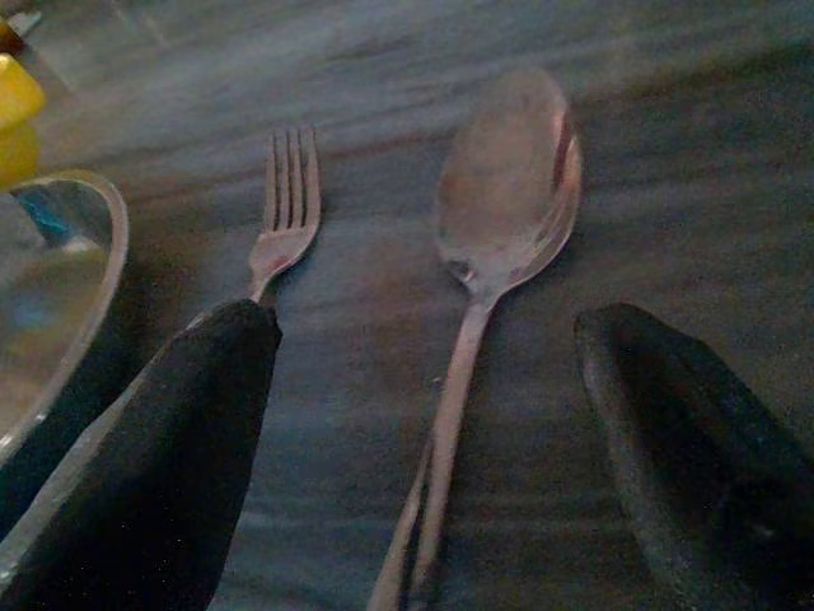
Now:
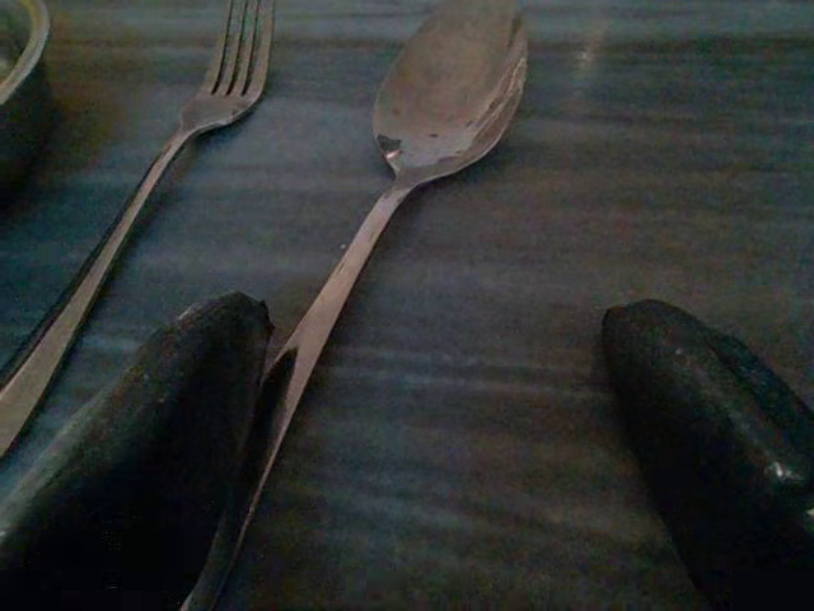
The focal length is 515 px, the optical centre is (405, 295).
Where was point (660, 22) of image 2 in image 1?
[707, 45]
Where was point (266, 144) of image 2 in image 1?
[336, 275]
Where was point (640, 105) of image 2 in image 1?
[707, 153]
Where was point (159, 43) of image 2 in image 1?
[216, 183]
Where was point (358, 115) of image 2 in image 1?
[416, 226]
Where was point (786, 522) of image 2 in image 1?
on the gripper
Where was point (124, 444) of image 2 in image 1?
on the gripper
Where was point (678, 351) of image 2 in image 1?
on the gripper
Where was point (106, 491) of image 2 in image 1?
on the gripper
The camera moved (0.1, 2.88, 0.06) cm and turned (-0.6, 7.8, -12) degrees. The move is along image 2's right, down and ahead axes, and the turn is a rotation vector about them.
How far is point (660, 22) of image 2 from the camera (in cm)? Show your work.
Match in image 1: (707, 45)
Lens distortion: small
Without the rotation = (707, 45) rotated by (0.6, -7.8, 12) degrees = (662, 113)
Parallax in y = 113 - 22 = 91 px
Pixels from centre = 113 - 295 = -182 px
Depth = (focal length * move down - pixels from centre * move ahead) / parallax = (515 * 2.88 - (-182) * 0.06) / 91 = (1483.2 - (-10.92)) / 91 = 1494.12 / 91 = 16.4 cm
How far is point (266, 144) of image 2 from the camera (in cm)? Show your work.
Match in image 1: (336, 275)
Lens distortion: small
Without the rotation = (336, 275) rotated by (0.6, -7.8, 12) degrees = (270, 247)
Parallax in y = 247 - 144 = 103 px
Pixels from centre = 247 - 295 = -48 px
Depth = (focal length * move down - pixels from centre * move ahead) / parallax = (515 * 2.88 - (-48) * 0.06) / 103 = (1483.2 - (-2.88)) / 103 = 1486.08 / 103 = 14.4 cm
